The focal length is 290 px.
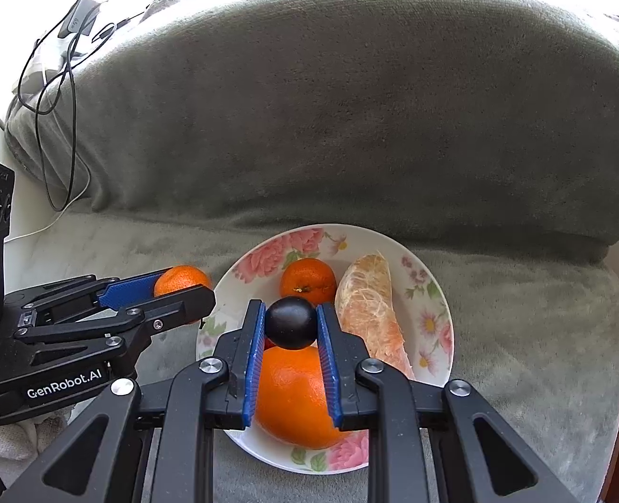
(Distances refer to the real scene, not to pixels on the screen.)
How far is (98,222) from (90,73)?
0.24m

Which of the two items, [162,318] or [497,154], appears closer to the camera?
[162,318]

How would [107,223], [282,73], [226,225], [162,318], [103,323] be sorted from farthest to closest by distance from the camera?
[107,223]
[226,225]
[282,73]
[162,318]
[103,323]

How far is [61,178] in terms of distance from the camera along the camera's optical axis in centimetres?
33.4

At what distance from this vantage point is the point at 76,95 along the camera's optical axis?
17.8cm

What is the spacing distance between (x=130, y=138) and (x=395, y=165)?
23.8 centimetres

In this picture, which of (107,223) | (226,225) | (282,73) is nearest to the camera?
(282,73)

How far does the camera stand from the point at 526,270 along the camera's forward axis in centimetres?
20.3

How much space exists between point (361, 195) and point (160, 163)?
19.5 centimetres

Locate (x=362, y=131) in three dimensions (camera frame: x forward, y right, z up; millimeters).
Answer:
(174, 35, 76)

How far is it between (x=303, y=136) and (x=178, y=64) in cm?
10.2

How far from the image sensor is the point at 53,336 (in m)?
0.08

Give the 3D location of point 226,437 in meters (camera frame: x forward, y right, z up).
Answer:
(0.190, -0.062, -0.148)

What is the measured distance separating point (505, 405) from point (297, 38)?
0.28 meters

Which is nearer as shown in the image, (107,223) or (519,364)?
(519,364)

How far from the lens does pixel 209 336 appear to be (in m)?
0.20

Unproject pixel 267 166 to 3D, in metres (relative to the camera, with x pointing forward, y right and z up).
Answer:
(0.227, -0.034, 0.068)

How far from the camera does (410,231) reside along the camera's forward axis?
0.774 ft

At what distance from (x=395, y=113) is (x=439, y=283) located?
0.442ft

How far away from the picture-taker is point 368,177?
20.8cm

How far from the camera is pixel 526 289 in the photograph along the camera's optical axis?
0.637ft

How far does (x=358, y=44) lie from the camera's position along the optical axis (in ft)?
0.40

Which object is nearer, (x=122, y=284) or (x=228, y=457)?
(x=122, y=284)
